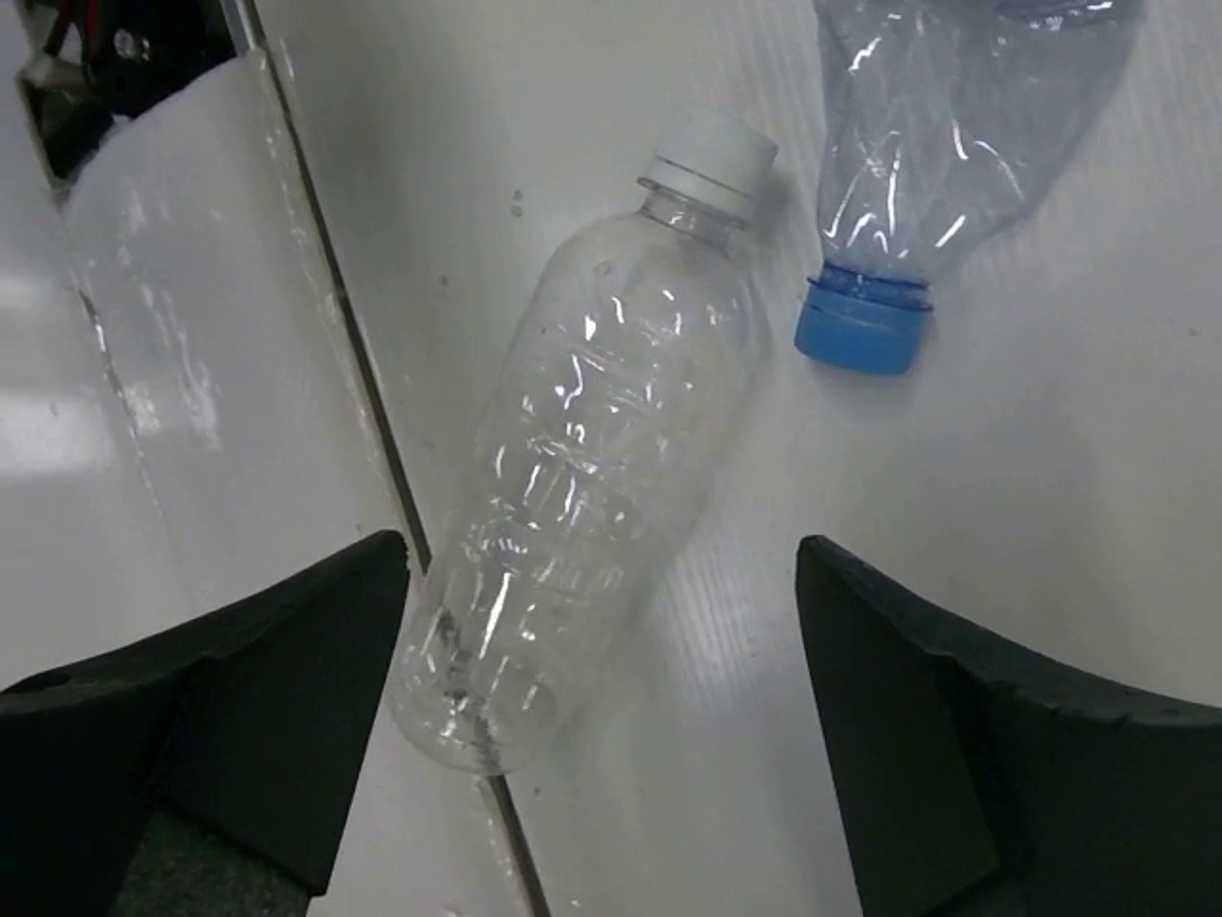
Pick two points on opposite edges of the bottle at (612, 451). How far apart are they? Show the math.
True size ≈ 8.4 cm
Edges: (490, 402), (705, 489)
Size in pixels = √((705 - 490)² + (489 - 402)²) = 232 px
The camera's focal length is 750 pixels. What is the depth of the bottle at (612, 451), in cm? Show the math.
Depth = focal length · true size / size in pixels = 750 · 8.4 / 232 = 27.2 cm
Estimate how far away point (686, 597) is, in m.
0.26
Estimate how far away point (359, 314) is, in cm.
28.8
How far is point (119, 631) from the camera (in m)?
0.39
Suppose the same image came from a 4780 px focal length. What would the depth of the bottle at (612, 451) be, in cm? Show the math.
Depth = focal length · true size / size in pixels = 4780 · 8.4 / 232 = 173.1 cm
